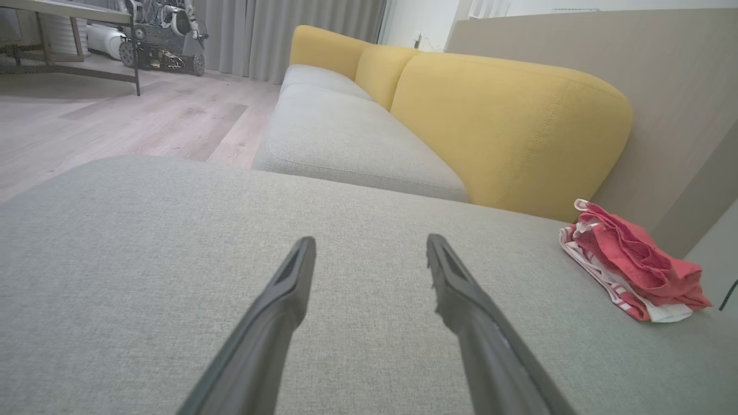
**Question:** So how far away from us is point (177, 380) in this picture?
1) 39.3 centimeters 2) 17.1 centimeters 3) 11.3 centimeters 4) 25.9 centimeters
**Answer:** 2)

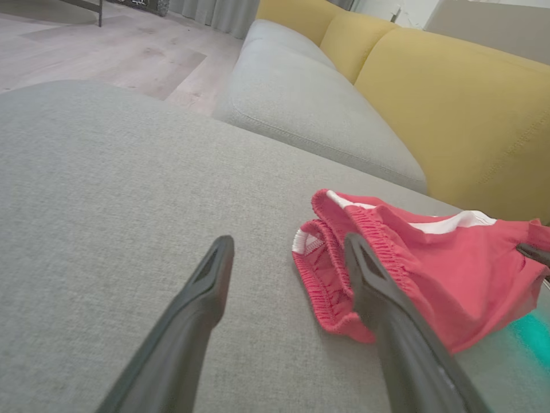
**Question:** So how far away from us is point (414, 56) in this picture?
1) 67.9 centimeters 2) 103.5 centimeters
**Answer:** 2)

